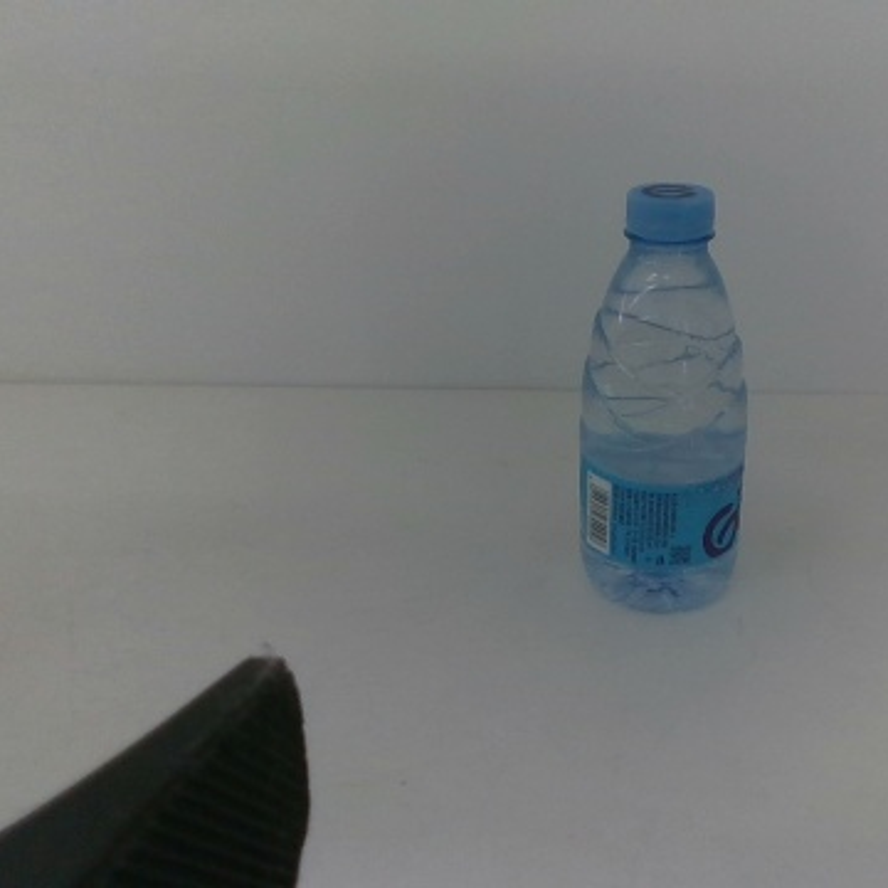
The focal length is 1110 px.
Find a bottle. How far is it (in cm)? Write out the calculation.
Location: (662, 373)
Edge pixels: (663, 183), (663, 610)
Apparent span = 610 − 183 = 427 px
Actual span ≈ 16.6 cm
Distance = focal length × actual span / apparent span = 1110 × 16.6 / 427 = 43.2 cm
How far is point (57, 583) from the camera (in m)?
0.45
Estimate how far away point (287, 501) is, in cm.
51.9
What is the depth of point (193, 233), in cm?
61.5
